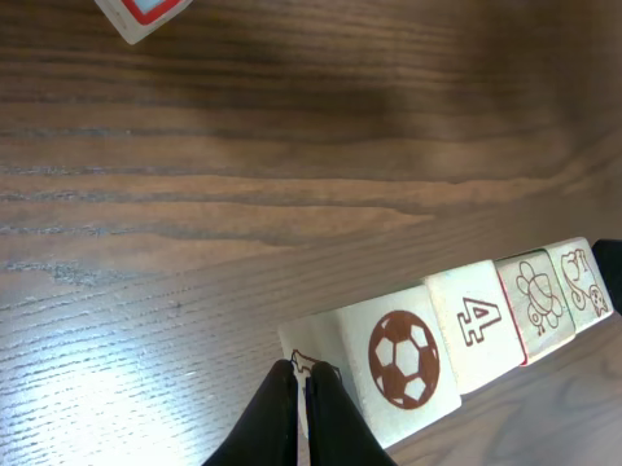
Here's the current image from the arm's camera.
Estimate the distance between the camera and the spot at pixel [553, 372].
a) 0.571 m
b) 0.378 m
Answer: b)
Estimate, in the real 3D scene, the distance from the spot at pixel [574, 310] to the spot at pixel [553, 372].
a) 0.308 m
b) 1.486 m
c) 0.879 m
d) 0.520 m
Answer: a)
Looking at this photo, what's the depth of the spot at pixel [574, 310]?
a) 0.124 m
b) 0.232 m
Answer: a)
I want the one farther from the camera, the spot at pixel [158, 145] or the spot at pixel [22, 66].
a) the spot at pixel [22, 66]
b) the spot at pixel [158, 145]
Answer: b)
how far away is the spot at pixel [359, 168] from the camera in this shot
a) 0.111 m
b) 0.053 m
c) 0.232 m
d) 0.025 m
Answer: c)
